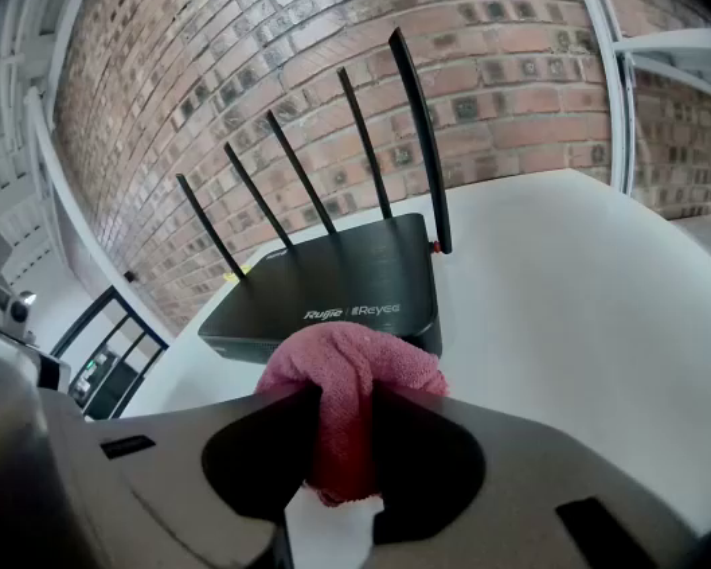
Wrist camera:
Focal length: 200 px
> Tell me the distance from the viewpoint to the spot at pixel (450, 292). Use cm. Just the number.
18.2
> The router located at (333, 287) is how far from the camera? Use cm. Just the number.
17.3
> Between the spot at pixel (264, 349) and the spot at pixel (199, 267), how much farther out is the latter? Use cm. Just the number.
59.9
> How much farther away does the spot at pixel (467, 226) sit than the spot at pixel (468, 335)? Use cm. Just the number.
11.5
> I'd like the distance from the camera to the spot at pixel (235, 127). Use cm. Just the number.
38.0
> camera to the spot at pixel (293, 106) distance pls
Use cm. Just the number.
34.1
